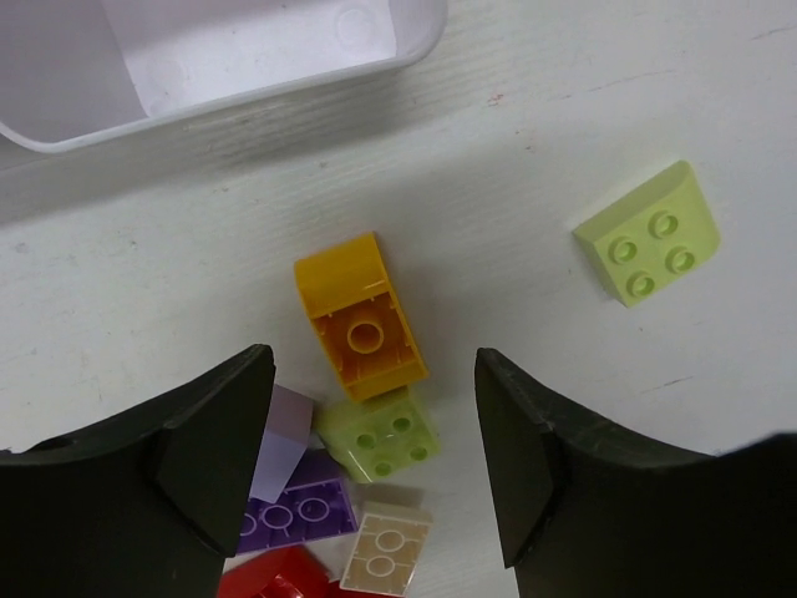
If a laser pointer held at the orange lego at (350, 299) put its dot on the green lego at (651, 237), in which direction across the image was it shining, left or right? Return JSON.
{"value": "right"}
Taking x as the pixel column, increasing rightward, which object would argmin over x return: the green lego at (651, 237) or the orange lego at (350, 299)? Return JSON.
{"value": "the orange lego"}
